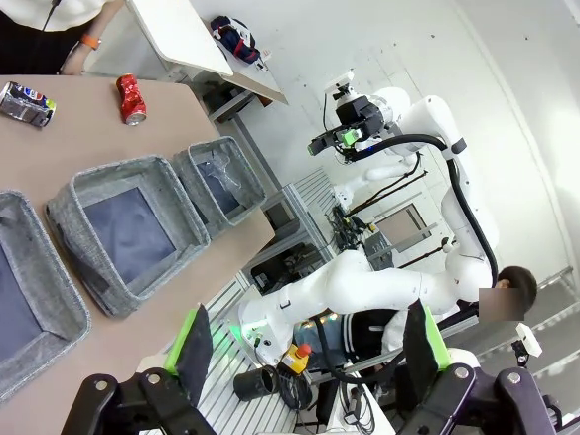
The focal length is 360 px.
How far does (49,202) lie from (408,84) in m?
3.238

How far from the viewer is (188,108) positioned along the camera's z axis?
3.556 ft

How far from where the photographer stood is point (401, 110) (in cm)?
81.2

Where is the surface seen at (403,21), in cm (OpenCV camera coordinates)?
(105.2, -181.3, 288.4)

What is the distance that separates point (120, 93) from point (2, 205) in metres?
0.499

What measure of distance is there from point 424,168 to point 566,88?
1581 millimetres

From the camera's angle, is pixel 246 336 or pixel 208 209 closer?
pixel 208 209

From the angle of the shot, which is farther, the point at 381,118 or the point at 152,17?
the point at 152,17

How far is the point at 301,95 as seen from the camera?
341.9cm

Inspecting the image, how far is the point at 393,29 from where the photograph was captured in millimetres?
2940

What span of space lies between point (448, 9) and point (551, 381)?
3.359 metres

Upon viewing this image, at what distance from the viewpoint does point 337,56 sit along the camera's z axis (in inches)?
125.30

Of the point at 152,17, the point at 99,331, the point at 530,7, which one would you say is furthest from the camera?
the point at 530,7

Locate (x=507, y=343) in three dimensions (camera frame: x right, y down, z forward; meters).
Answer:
(2.162, 1.246, 2.988)

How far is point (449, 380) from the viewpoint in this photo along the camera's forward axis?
0.293 ft

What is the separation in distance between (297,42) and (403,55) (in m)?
1.020

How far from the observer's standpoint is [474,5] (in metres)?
2.381

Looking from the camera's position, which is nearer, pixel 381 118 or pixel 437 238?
pixel 381 118

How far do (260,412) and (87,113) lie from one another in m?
0.882

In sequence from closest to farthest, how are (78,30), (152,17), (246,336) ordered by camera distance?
(78,30)
(246,336)
(152,17)

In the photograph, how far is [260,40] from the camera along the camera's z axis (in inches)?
125.25

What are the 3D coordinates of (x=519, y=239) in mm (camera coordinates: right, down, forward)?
(2307, 221, 3110)

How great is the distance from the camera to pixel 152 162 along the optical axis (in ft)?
2.310
